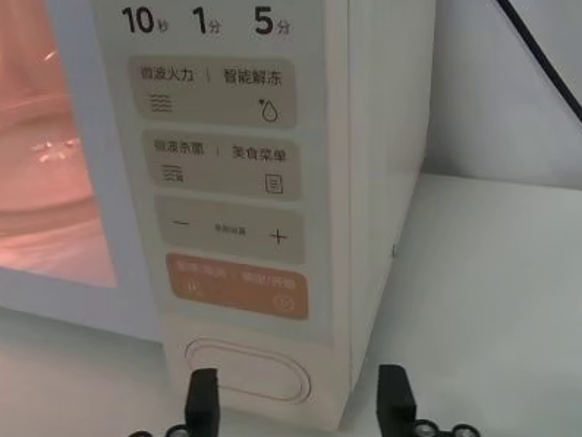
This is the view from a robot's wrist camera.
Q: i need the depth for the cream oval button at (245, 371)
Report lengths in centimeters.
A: About 25 cm from the camera.
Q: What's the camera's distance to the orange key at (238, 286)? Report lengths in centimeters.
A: Its depth is about 23 cm.
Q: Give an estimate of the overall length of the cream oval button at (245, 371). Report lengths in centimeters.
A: 6 cm end to end.
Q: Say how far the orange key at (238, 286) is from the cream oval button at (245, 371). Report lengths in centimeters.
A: 5 cm
